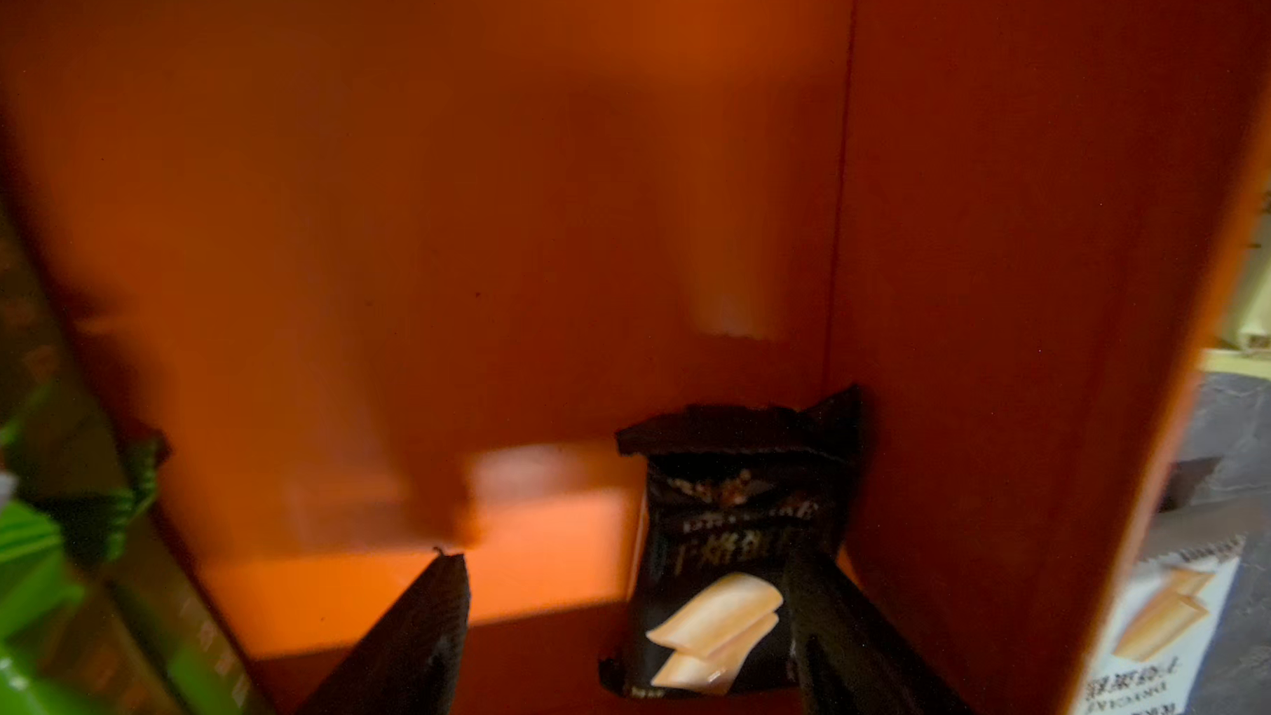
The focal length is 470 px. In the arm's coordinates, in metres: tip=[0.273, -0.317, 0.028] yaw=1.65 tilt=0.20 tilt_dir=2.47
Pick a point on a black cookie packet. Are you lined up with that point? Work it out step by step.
Black cookie packet: pixel (718, 547)
Where the gripper would land: (629, 575)
Gap right in the picture ≈ 0.017 m
Gap up in the picture ≈ 0.009 m
Picture right, in the arm's axes = (cos(yaw), sin(yaw)) = (cos(1.65), sin(1.65)) = (-0.079, 0.997)
Picture up, in the arm's axes = (-sin(yaw), cos(yaw)) = (-0.997, -0.079)
Move = gap right × picture right + gap up × picture up = 0.017 × (-0.079, 0.997) + 0.009 × (-0.997, -0.079) = (-0.010, 0.016) m
Target = tip + move = (0.273, -0.317) + (-0.010, 0.016) = (0.263, -0.301) m
Length of the move = √((-0.010)² + 0.016²) = 0.019 m
Lined up (within 0.02 m)? 0.019 < 0.02, so yes
